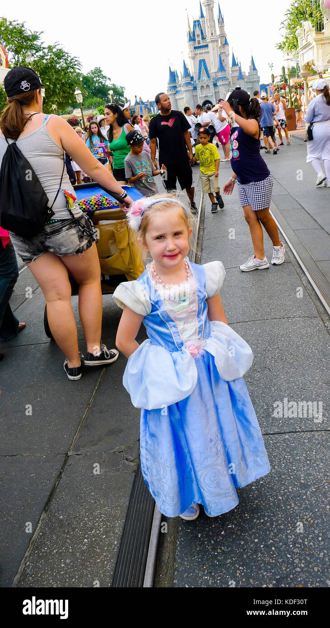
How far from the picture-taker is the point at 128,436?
107 inches

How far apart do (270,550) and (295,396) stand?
1.11 meters

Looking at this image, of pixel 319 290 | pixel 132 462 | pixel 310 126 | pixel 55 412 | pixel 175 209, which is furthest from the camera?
pixel 310 126

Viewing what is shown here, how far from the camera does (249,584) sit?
5.84ft

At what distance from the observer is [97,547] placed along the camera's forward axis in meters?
2.04

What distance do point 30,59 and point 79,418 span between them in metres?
39.2

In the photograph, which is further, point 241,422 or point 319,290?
point 319,290

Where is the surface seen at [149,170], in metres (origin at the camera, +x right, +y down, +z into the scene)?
(-0.20, -1.86, 5.84)

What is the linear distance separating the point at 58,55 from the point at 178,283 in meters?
43.7

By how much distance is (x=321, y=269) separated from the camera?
476 centimetres

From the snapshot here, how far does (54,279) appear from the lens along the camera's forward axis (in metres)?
3.29

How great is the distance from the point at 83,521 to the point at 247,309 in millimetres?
2598

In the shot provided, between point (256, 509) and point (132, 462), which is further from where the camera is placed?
point (132, 462)

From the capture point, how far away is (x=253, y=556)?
6.22 ft

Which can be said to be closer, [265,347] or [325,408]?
[325,408]

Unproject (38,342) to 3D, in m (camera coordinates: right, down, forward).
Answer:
(-1.20, 0.27, 4.30)

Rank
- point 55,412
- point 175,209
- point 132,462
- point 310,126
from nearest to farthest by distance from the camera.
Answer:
point 175,209 < point 132,462 < point 55,412 < point 310,126

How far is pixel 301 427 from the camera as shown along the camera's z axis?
2580 millimetres

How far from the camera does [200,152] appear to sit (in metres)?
8.34

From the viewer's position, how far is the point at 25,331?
458 centimetres

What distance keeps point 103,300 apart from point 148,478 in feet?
11.1

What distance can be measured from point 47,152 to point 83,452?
6.31ft
